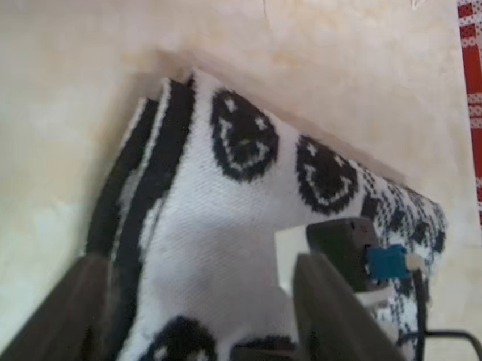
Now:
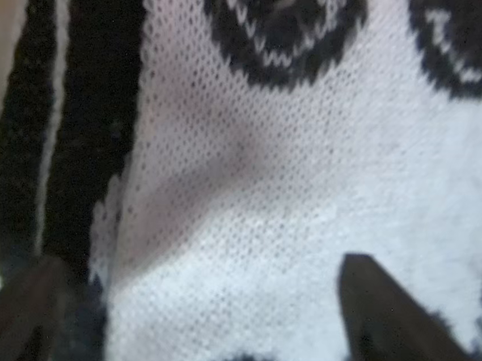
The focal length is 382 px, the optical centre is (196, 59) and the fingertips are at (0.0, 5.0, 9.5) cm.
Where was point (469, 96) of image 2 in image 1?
[321, 211]
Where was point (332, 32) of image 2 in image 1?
[261, 161]
